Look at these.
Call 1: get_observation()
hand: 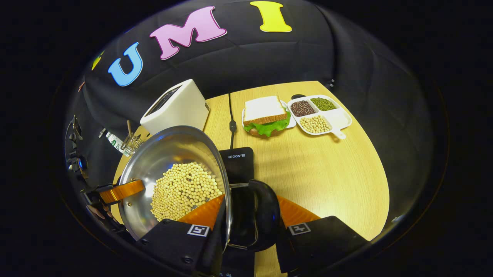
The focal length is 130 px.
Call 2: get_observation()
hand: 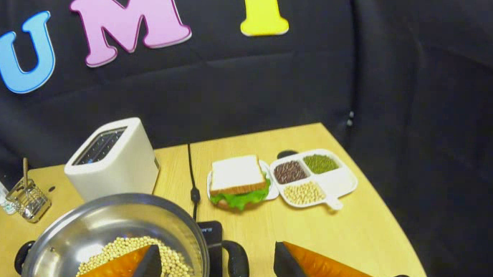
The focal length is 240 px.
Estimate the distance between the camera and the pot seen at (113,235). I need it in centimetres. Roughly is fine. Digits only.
28

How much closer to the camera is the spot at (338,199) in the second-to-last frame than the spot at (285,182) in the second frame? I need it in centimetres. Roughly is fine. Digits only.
29

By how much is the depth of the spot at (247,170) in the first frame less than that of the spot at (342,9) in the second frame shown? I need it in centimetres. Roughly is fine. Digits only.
46

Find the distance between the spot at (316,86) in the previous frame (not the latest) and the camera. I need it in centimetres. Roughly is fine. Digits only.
39

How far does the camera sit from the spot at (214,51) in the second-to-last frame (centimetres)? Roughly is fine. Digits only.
42

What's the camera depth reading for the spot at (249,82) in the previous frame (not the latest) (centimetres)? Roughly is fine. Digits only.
60

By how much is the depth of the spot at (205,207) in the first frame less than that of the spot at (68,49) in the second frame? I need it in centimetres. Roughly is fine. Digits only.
44

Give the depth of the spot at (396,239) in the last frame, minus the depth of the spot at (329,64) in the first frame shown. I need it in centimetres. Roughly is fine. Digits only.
-18

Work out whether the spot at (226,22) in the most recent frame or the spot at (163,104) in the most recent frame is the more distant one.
spot at (163,104) in the most recent frame

